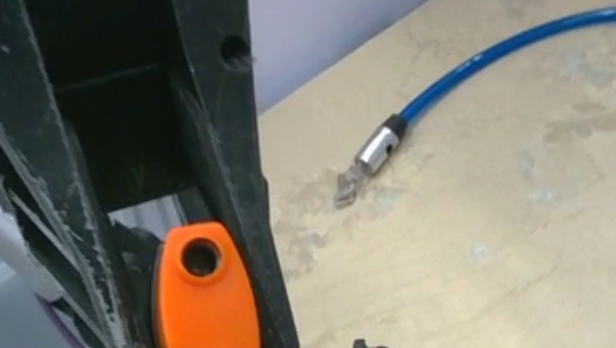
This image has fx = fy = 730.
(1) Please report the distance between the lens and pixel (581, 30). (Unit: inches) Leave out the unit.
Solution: 27.2
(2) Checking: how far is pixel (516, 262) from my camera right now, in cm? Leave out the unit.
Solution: 55.4
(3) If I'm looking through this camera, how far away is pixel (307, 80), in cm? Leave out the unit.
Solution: 87.7
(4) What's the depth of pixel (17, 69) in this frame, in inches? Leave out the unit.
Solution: 6.6
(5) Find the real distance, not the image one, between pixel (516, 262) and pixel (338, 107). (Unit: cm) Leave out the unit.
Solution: 29.3
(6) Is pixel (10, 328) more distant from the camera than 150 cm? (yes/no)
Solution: no
